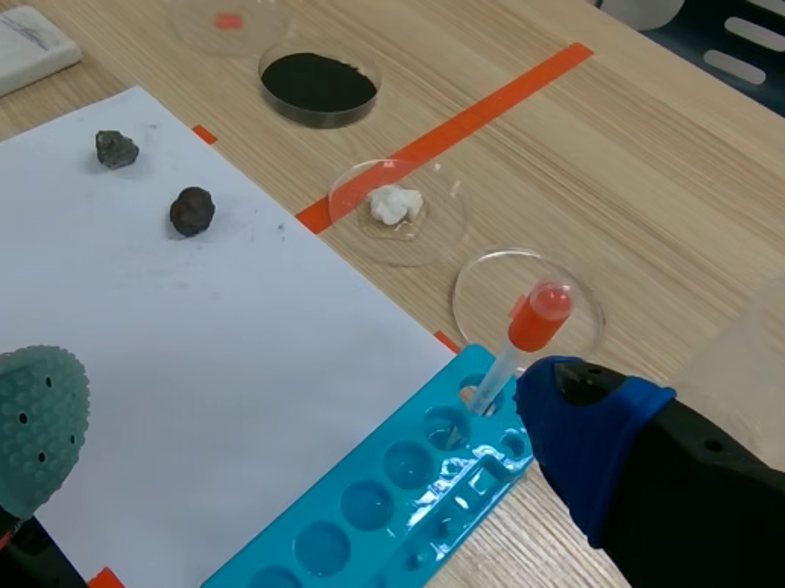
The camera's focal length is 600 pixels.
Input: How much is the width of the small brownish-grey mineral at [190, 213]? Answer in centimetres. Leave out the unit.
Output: 2.2
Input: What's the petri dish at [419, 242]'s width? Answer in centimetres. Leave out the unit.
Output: 9.0
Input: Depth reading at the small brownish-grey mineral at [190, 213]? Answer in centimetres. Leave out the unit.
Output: 34.3
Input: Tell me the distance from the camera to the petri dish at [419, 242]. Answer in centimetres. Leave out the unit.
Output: 37.4
